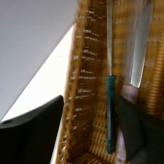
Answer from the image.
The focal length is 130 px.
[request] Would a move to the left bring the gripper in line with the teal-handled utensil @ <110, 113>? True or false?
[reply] False
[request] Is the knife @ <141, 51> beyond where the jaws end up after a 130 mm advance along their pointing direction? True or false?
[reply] False
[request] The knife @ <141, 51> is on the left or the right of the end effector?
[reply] right
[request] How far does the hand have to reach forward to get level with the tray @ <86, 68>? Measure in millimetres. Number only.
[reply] 49
